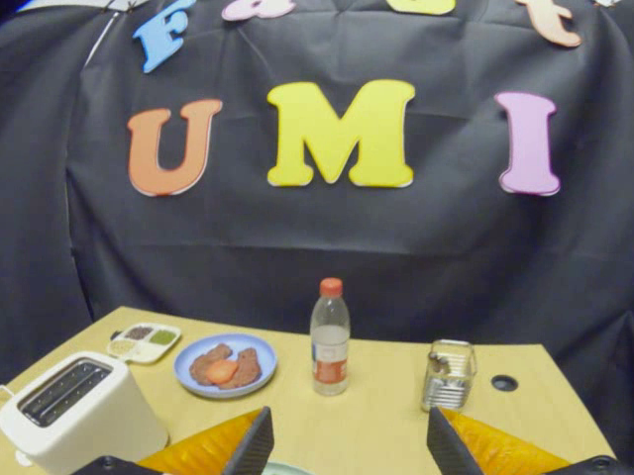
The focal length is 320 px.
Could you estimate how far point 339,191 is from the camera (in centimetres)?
77.9

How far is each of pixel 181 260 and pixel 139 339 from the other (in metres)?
0.307

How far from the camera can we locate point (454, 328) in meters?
0.773

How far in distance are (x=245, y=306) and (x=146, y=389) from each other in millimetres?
418

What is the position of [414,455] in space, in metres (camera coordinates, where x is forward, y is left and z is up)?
(0.323, -0.126, -0.342)

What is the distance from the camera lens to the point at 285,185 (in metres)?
0.803

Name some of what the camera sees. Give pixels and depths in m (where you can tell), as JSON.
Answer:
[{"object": "divided condiment dish", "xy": [146, 342], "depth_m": 0.616}, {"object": "water bottle", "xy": [329, 338]}, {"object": "blue plate", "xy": [225, 366], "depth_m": 0.537}, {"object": "glass jar", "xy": [447, 376]}, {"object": "white toaster", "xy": [79, 413]}]

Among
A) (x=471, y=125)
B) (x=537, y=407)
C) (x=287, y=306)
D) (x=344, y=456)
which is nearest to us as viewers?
(x=344, y=456)

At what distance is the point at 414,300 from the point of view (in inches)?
30.68

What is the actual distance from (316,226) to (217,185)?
30.1 centimetres

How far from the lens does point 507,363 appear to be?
0.531 meters

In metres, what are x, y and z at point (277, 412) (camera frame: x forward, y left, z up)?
(0.446, 0.074, -0.323)

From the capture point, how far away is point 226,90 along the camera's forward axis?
2.549 ft

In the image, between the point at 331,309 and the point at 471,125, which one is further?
the point at 471,125

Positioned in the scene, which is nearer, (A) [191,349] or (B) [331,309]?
(B) [331,309]

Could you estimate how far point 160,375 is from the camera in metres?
0.533

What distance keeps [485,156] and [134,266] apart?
3.428 ft

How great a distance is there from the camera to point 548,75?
0.570 m
